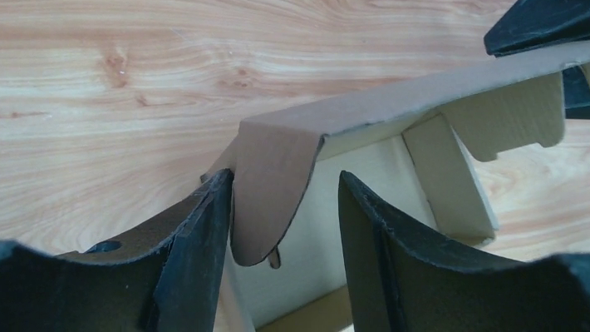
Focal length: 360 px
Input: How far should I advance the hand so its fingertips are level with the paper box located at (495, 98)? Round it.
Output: Looks like 0.07 m.
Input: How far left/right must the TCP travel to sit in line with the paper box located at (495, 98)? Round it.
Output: Probably 0.12 m to the right.
